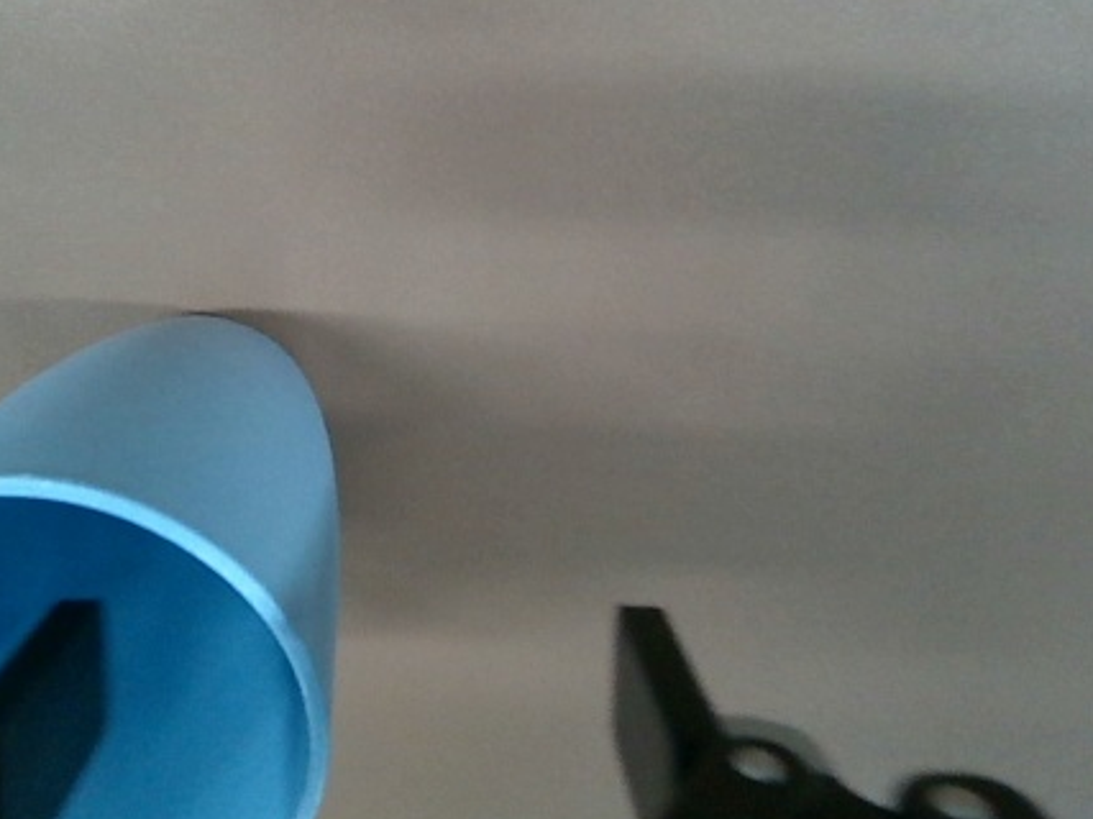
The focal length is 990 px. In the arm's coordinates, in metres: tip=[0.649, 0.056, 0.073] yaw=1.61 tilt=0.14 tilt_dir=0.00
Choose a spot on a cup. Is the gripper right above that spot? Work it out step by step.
Cup: pixel (121, 495)
Spot straight below the gripper: (386, 454)
Gap right in the image ~ -0.028 m
Gap up in the image ~ 0.041 m, ignoring height (the point only appears below the landing spot because of the viewpoint)
Image right, in the arm's axes = (cos(yaw), sin(yaw)) = (cos(1.61), sin(1.61)) = (-0.039, 0.999)
Image up, in the arm's axes = (-sin(yaw), cos(yaw)) = (-0.999, -0.039)
Move = gap right * image right + gap up * image up = -0.028 * (-0.039, 0.999) + 0.041 * (-0.999, -0.039) = (-0.040, -0.030) m
Goal = tip + move = (0.649, 0.056) + (-0.040, -0.030) = (0.609, 0.026) m
Distance to move = sqrt((-0.040)**2 + (-0.030)**2) = 0.050 m
Lined up (within 0.02 m)? 0.050 >= 0.02, so no
